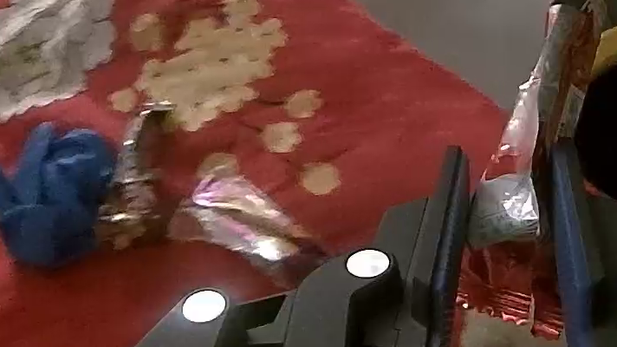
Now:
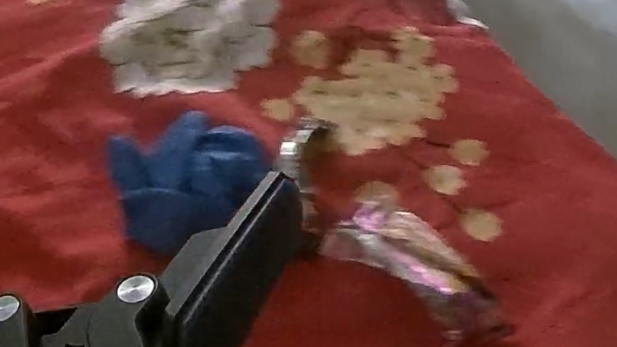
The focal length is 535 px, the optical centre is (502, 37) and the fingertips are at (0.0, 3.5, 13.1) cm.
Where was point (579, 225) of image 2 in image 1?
[423, 161]
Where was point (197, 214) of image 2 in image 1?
[58, 223]
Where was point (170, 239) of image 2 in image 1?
[46, 252]
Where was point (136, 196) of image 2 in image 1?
[7, 217]
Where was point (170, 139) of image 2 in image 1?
[26, 155]
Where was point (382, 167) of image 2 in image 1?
[220, 138]
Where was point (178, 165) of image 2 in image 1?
[34, 179]
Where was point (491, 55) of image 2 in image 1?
out of view
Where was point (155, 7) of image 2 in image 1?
[9, 28]
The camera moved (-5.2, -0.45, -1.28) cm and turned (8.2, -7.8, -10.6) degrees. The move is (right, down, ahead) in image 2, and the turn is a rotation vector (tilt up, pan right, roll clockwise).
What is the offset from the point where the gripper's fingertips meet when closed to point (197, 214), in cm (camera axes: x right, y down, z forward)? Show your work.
Match in image 1: (58, 223)
Lens distortion: too large to triangulate
Estimated depth ≈ 17.5 cm
Right of the camera ≈ -11.9 cm
Down from the camera ≈ 6.9 cm
Offset = (right, down, depth) - fingertips = (-11.9, 6.9, 17.5) - (0.0, 3.5, 13.1) = (-11.9, 3.4, 4.4) cm
Would closing now pinch that exact spot? no
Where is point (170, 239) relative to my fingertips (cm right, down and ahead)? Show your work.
Match in image 1: (46, 252)
Lens distortion: too large to triangulate
Estimated depth ≈ 17.0 cm
Right of the camera ≈ -13.1 cm
Down from the camera ≈ 8.0 cm
Offset = (right, down, depth) - fingertips = (-13.1, 8.0, 17.0) - (0.0, 3.5, 13.1) = (-13.1, 4.5, 3.9) cm
Would closing now pinch that exact spot? no
